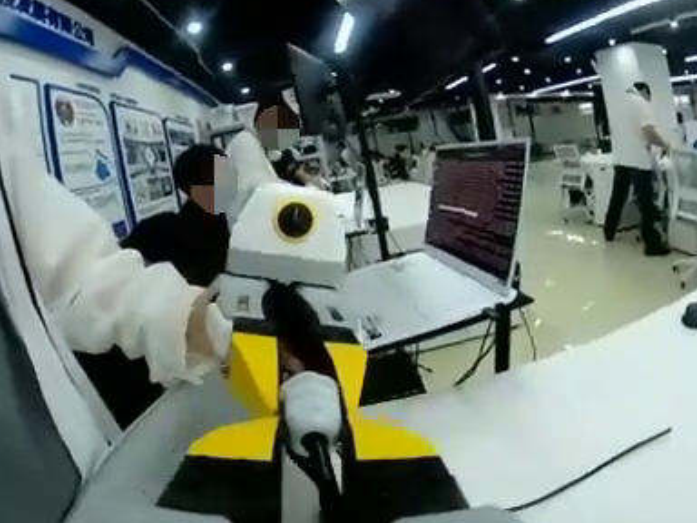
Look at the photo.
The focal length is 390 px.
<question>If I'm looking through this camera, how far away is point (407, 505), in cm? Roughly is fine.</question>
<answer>about 7 cm</answer>
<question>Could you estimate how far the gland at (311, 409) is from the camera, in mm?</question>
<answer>about 117 mm</answer>
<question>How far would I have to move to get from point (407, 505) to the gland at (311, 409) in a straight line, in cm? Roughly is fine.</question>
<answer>about 5 cm</answer>
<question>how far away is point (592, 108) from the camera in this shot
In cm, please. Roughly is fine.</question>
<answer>about 472 cm</answer>
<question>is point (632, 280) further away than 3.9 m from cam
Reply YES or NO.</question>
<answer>NO</answer>
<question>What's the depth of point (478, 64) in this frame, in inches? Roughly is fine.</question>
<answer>about 17 in</answer>
